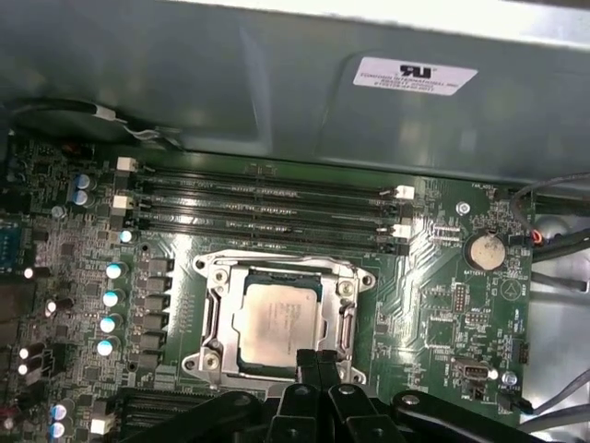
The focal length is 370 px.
Question: Which of the case wall at (276, 83) and the spot at pixel (76, 377) is at the front, depth-wise? Format: JSON
Answer: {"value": "case wall at (276, 83)"}

Question: Camera-wise, the spot at pixel (533, 114) or the cpu cover at (276, 269), which is closer? Format: JSON
Answer: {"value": "spot at pixel (533, 114)"}

Question: Is the green motherboard at (433, 304) less than 50 cm away from where the picture was taken? Format: JSON
Answer: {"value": true}

Question: Depth estimate for the spot at pixel (238, 57), please. In centimetres, please. Format: JSON
Answer: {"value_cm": 10.1}

Question: The green motherboard at (433, 304) from the case wall at (276, 83), distance? In centimetres, please. Format: JSON
Answer: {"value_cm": 15.5}

